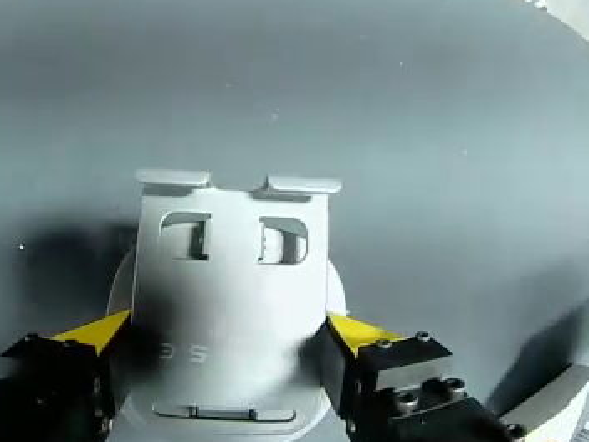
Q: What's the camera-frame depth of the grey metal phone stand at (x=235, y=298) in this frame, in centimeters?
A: about 10 cm
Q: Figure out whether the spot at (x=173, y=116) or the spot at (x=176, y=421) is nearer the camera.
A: the spot at (x=176, y=421)
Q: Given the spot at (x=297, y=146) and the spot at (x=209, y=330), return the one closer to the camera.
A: the spot at (x=209, y=330)
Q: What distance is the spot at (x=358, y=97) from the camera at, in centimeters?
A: about 22 cm
